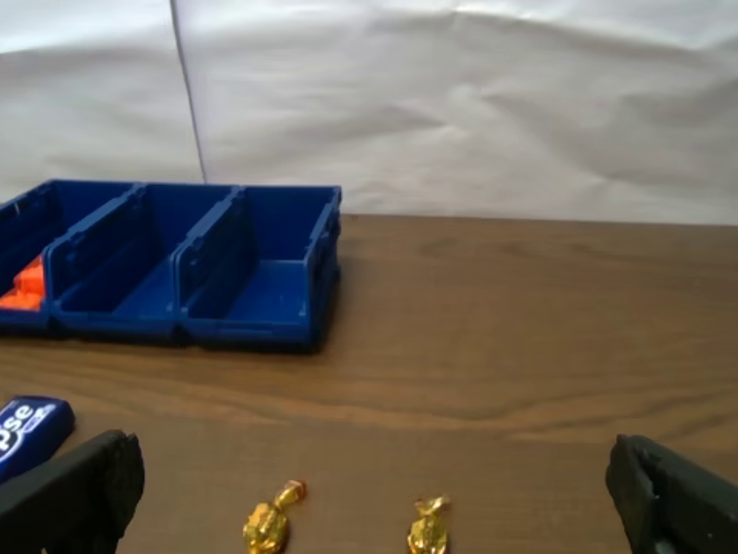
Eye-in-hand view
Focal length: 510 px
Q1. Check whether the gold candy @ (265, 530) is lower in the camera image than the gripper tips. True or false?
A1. True

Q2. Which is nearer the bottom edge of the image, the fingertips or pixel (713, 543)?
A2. Pixel (713, 543)

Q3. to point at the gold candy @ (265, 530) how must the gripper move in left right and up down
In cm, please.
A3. 5.9 left; 15.3 down

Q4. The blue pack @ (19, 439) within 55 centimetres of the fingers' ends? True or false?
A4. True

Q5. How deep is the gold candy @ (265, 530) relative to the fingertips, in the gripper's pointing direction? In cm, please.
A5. 8.7

